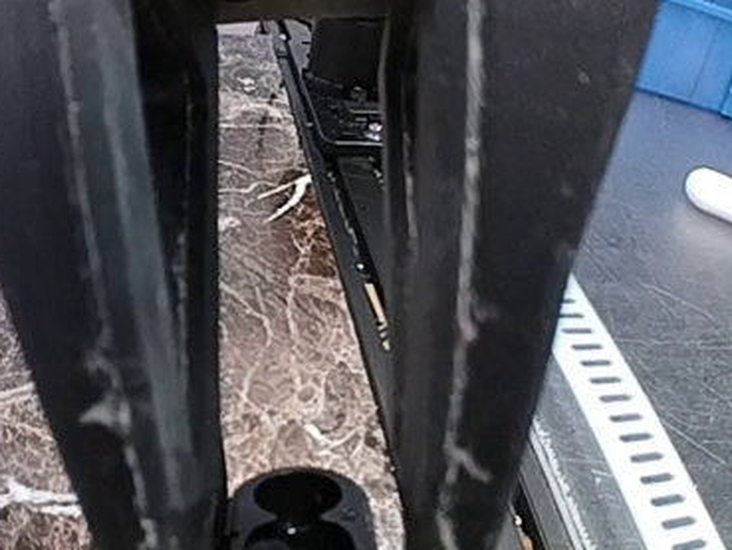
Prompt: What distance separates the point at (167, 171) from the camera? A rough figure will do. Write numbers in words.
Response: Seven centimetres

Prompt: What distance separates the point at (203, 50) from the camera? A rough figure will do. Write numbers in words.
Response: Nine centimetres

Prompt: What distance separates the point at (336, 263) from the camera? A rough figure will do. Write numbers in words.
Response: Thirty-four centimetres

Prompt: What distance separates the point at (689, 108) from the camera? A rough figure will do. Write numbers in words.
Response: Sixty-five centimetres

